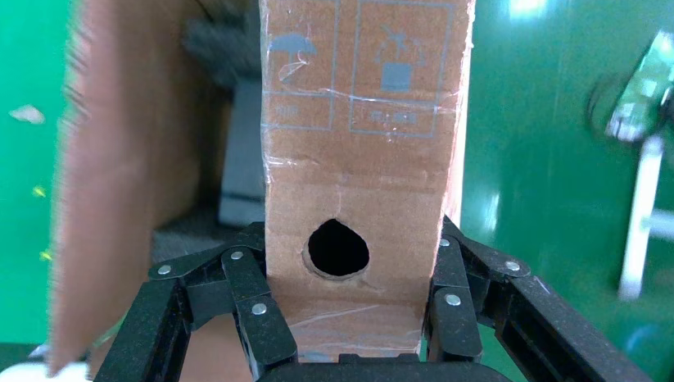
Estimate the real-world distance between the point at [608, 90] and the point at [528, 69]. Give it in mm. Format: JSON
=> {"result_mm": 125}
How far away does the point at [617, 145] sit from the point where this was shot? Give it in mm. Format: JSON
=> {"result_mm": 526}
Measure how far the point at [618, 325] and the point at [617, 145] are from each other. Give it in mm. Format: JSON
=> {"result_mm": 296}
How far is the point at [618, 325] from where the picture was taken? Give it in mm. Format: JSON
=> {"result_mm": 580}
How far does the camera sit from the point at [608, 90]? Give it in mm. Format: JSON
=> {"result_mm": 512}
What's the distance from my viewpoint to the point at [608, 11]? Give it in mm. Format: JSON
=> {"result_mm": 495}
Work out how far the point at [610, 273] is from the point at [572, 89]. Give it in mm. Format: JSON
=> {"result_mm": 297}
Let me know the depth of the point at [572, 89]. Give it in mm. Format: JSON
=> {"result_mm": 509}
